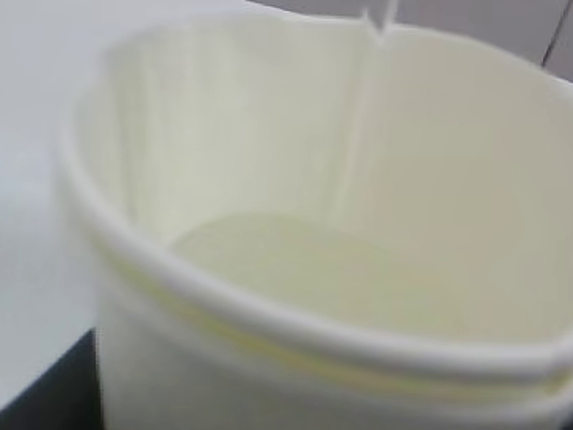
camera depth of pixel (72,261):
11.4 in
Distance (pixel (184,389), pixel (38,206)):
10.0 in
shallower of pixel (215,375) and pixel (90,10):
pixel (215,375)
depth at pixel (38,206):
12.2 in
